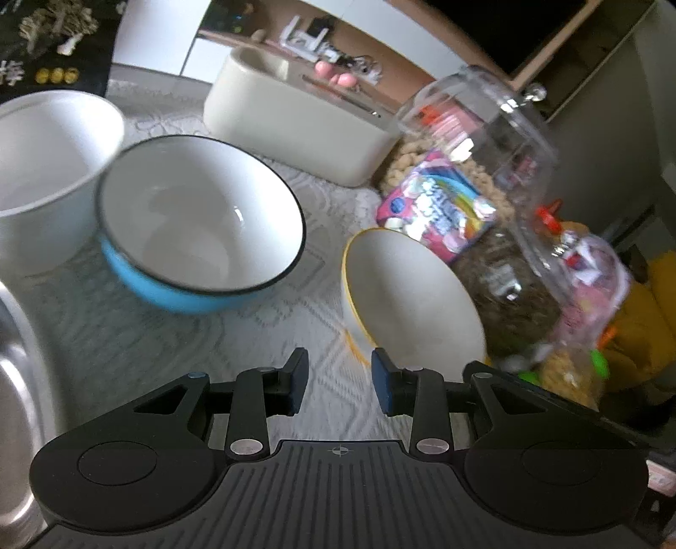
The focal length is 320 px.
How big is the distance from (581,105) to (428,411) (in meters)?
2.880

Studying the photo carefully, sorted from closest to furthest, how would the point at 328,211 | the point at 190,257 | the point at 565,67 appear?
the point at 190,257
the point at 328,211
the point at 565,67

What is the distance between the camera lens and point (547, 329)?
0.305 meters

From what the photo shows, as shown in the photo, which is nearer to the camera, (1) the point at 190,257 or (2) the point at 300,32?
(1) the point at 190,257

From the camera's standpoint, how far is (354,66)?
1.561 meters

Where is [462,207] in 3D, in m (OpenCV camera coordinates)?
(0.141, -0.082, 0.337)

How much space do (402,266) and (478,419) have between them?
22.2 cm

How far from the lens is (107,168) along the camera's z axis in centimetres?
14.2

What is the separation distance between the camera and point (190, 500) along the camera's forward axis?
0.041 meters

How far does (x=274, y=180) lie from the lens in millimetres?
229

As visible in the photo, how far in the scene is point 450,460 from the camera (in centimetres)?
5.7

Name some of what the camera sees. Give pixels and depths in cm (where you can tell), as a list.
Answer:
- cream box (295, 123): 32.7 cm
- tall white bowl (46, 168)
- steel bowl (16, 380)
- yellow-rimmed white bowl (405, 295)
- pink candy bag (435, 210): 36.5 cm

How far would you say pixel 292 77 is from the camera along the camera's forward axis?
30.9 centimetres

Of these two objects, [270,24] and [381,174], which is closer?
[381,174]

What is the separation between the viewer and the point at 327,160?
37.5 centimetres

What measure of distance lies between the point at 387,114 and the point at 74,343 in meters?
0.444

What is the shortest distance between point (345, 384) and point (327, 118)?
0.920 feet

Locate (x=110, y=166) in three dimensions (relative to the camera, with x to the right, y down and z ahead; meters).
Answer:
(-0.140, -0.068, 0.146)
